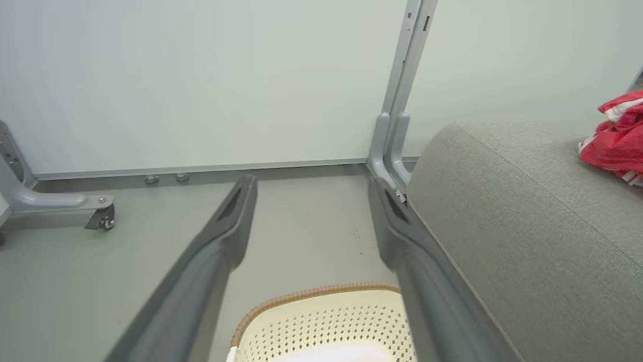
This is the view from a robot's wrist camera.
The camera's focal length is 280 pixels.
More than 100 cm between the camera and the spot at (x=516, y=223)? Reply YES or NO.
NO

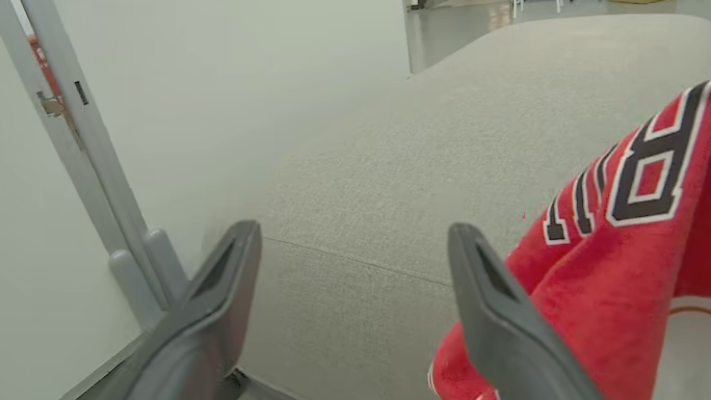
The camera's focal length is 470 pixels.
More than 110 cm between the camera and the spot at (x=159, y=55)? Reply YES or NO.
NO

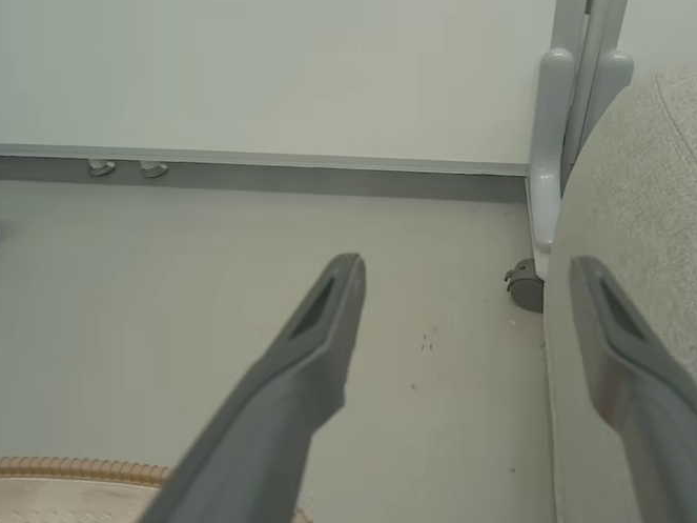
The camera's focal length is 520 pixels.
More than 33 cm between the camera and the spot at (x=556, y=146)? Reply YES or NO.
YES

